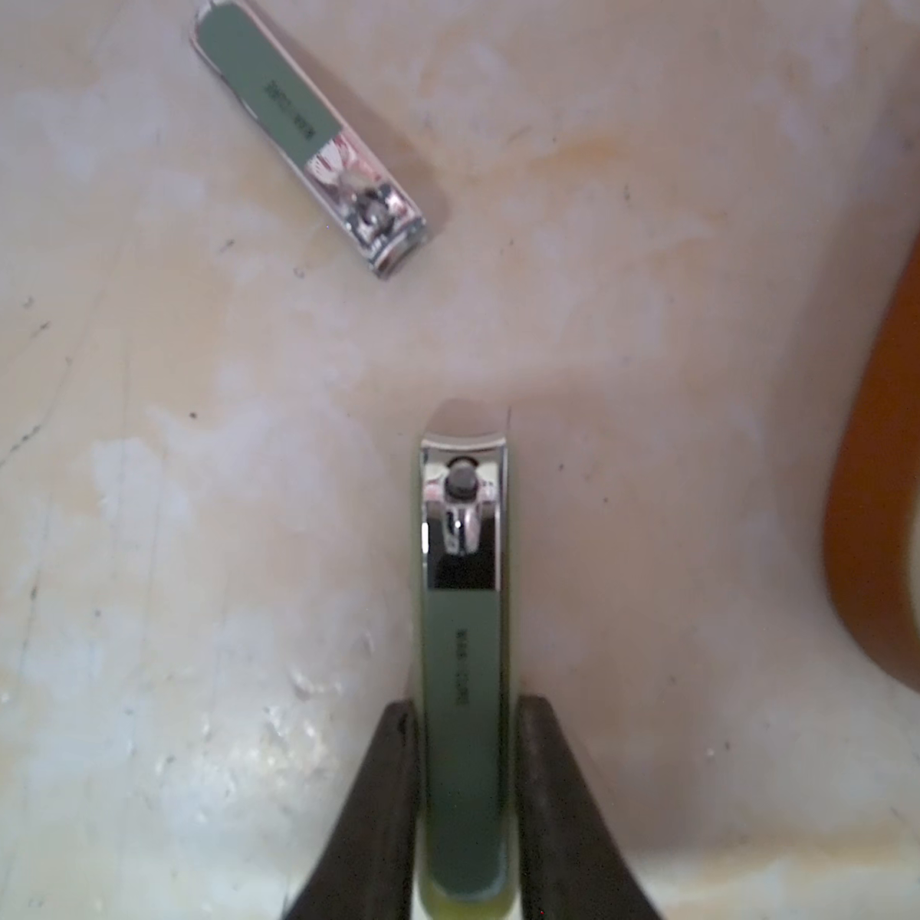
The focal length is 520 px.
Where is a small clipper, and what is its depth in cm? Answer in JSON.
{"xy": [368, 202], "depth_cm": 9.7}
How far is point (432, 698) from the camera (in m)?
0.092
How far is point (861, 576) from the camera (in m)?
0.089
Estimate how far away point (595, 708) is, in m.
0.102
